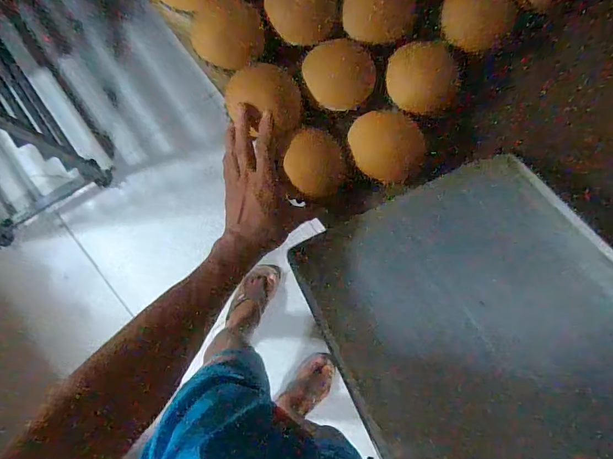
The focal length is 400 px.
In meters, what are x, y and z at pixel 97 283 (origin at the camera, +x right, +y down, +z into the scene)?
(-0.658, 0.170, 1.269)

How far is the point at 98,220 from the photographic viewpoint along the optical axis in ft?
4.11

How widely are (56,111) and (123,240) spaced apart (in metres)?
0.42

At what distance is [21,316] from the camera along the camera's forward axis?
118.3 cm

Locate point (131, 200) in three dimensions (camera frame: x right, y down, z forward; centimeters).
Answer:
(-56.3, -9.3, 129.4)

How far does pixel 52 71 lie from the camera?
1.22m

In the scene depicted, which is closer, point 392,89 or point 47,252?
point 392,89

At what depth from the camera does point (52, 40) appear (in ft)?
4.02

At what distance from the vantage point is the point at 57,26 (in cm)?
123.9

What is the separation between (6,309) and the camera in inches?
46.05

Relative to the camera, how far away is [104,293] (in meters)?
1.28

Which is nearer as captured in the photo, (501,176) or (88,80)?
(501,176)

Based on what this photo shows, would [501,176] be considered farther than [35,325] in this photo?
No

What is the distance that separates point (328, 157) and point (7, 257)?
109.6 centimetres

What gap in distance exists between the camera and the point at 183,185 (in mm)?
1366

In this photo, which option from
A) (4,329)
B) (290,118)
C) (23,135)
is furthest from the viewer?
(4,329)

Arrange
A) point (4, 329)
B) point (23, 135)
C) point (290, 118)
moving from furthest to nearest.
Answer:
1. point (4, 329)
2. point (23, 135)
3. point (290, 118)

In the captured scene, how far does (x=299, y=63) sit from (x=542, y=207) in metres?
0.36

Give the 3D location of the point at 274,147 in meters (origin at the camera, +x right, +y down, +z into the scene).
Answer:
(-0.037, -0.097, 0.476)

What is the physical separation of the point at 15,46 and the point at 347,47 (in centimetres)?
112.6

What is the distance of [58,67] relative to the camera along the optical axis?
123.6cm

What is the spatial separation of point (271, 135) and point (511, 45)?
370mm

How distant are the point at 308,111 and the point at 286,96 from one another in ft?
0.11
